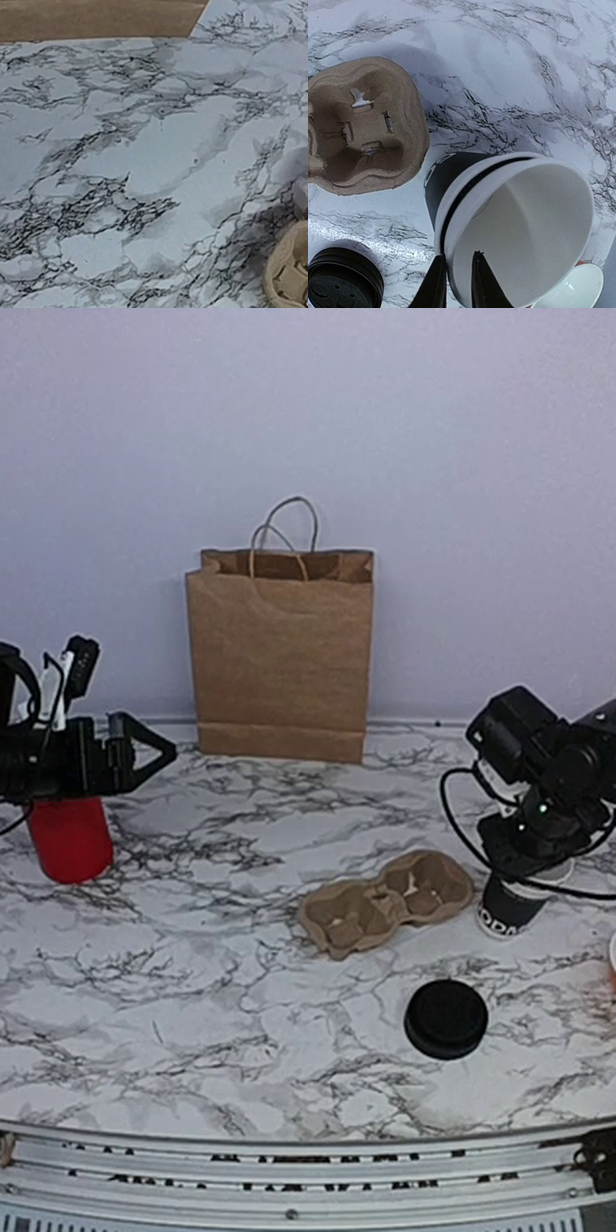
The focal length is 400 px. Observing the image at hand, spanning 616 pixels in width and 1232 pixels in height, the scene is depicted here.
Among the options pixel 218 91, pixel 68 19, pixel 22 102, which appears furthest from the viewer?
pixel 218 91

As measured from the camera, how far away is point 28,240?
34.2 centimetres

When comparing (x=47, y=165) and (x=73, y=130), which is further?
(x=73, y=130)

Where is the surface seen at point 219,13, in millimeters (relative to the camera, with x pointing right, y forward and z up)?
(94, 578, 211)

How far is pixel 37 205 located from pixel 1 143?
0.072 meters

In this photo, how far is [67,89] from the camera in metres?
0.432

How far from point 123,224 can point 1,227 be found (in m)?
0.112

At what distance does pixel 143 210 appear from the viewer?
0.388 metres

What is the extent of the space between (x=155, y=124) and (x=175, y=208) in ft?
0.326

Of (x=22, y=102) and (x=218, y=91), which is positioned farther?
(x=218, y=91)

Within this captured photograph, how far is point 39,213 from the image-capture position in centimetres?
35.7

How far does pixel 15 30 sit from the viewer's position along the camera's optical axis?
423 mm

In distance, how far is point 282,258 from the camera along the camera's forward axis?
357 millimetres

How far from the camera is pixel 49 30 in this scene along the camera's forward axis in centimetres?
44.2

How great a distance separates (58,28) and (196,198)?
0.245m

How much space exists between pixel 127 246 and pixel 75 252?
0.049m

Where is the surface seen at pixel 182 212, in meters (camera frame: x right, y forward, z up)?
(0.028, 0.399, -0.058)

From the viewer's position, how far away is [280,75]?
0.548m

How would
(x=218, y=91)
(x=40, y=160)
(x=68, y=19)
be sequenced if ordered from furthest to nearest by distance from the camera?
(x=218, y=91) > (x=68, y=19) > (x=40, y=160)

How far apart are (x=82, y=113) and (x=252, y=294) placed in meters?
0.251

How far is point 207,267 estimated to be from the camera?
0.376 m

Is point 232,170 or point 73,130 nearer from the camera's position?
point 73,130

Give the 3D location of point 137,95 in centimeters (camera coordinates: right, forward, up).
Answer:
(-1.9, 45.5, 6.6)
